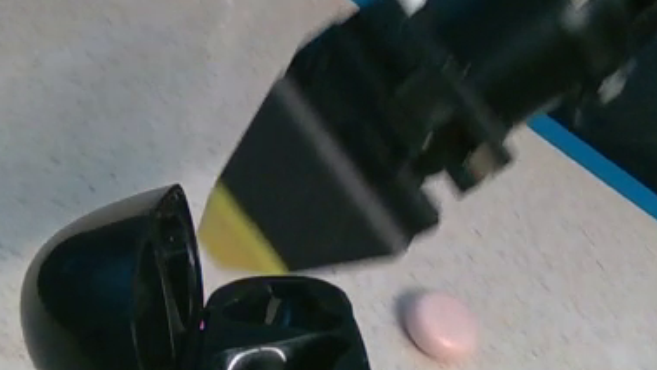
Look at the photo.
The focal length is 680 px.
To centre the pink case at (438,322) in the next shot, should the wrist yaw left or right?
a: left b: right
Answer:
b
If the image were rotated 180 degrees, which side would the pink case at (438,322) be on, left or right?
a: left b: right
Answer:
a
